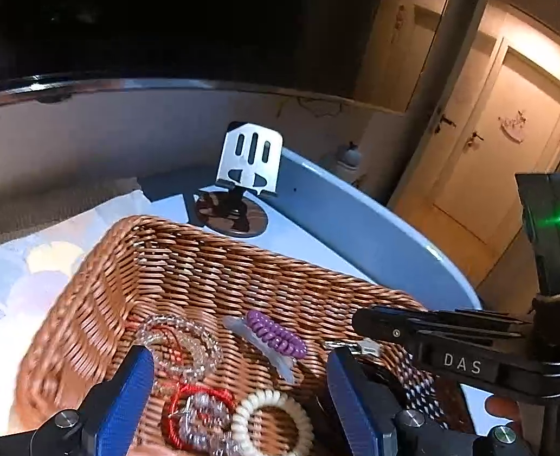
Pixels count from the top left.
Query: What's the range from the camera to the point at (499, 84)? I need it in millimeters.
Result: ~2611 millimeters
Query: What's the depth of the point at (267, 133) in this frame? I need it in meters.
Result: ~0.399 meters
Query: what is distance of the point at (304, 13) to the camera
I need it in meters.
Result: ~0.326 meters
